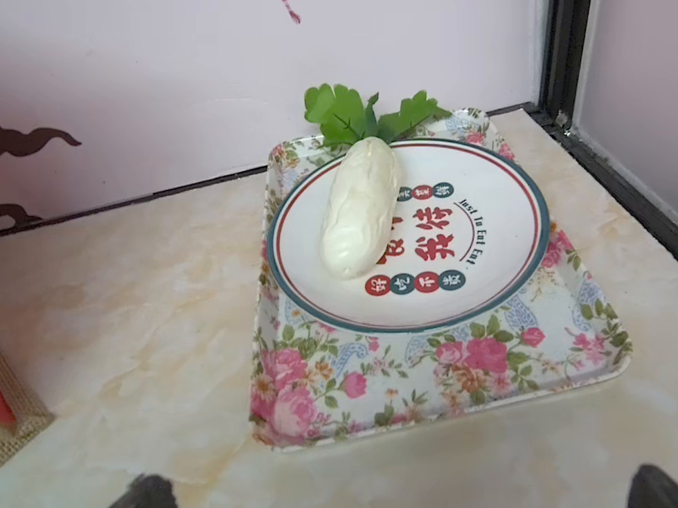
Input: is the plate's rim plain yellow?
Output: no, the rim has dark green and red bands.
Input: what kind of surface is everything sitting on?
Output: it's a cream, marble-look surface with a slight shine.
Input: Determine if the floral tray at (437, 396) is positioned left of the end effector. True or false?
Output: false
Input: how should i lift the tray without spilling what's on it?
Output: grip opposite edges and keep it level
